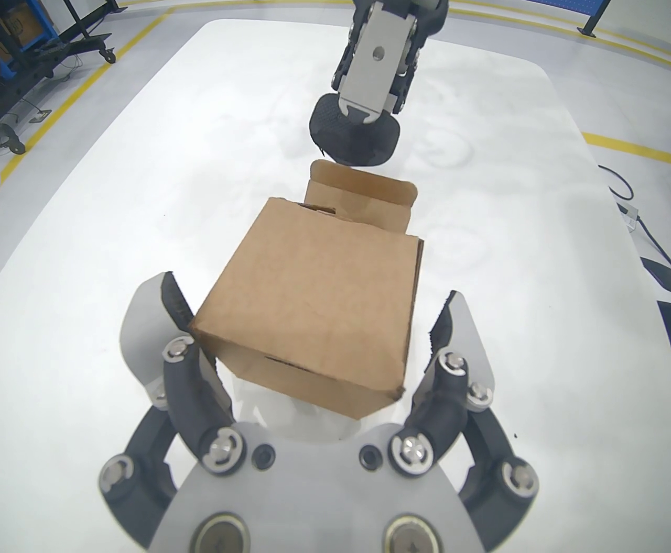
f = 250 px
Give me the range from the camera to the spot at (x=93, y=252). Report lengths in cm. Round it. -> 21 centimetres
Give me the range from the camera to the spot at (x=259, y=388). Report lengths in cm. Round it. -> 17 centimetres
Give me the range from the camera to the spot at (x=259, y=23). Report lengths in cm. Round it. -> 41 centimetres
